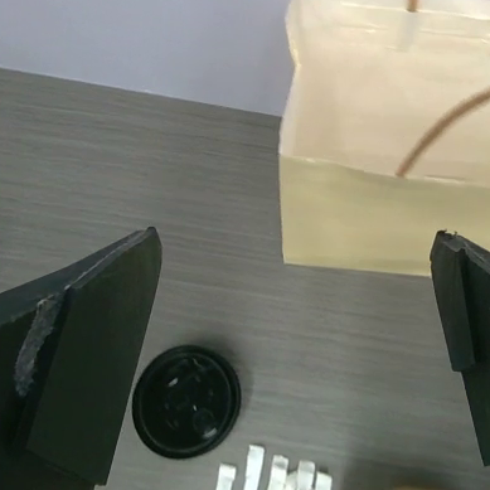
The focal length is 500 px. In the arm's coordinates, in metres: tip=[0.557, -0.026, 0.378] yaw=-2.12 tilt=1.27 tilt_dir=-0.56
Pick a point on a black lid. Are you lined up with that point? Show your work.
Black lid: pixel (187, 396)
Where the gripper would land if it went straight down: (285, 348)
Offset right in the image ≈ -0.086 m
Offset up in the image ≈ -0.044 m
Image right, in the arm's axes = (cos(yaw), sin(yaw)) = (cos(-2.12), sin(-2.12)) = (-0.522, -0.853)
Image up, in the arm's axes = (-sin(yaw), cos(yaw)) = (0.853, -0.522)
Move = offset right × image right + offset up × image up = -0.086 × (-0.522, -0.853) + (-0.044) × (0.853, -0.522) = (0.007, 0.096) m
Target = tip + move = (0.557, -0.026) + (0.007, 0.096) = (0.564, 0.070) m
Length of the move = √(0.007² + 0.096²) = 0.096 m
Lined up (within 0.02 m)? 0.096 ≥ 0.02, so no
